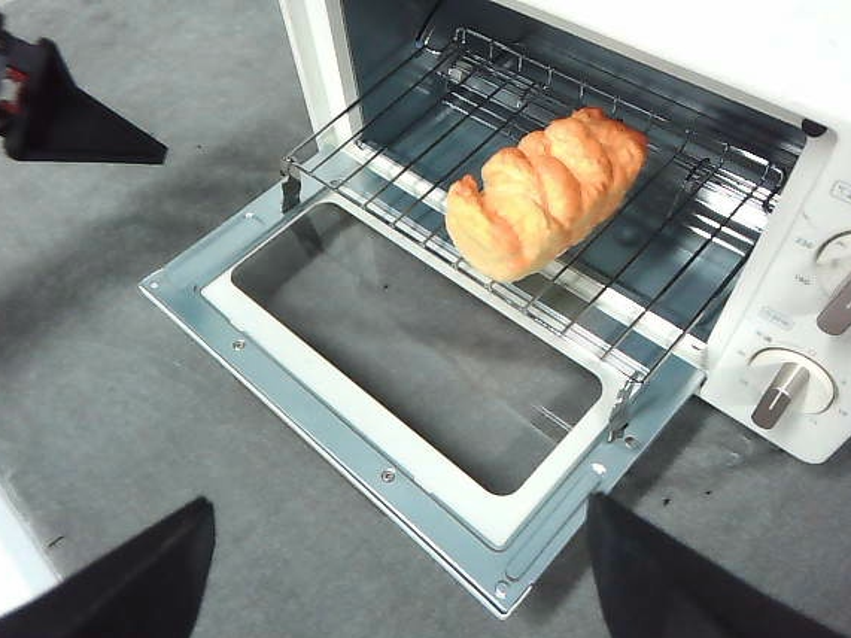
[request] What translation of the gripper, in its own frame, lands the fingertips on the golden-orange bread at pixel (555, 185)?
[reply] 7.3 cm right, 3.2 cm up, 22.1 cm forward
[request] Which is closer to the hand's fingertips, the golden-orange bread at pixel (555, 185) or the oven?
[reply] the golden-orange bread
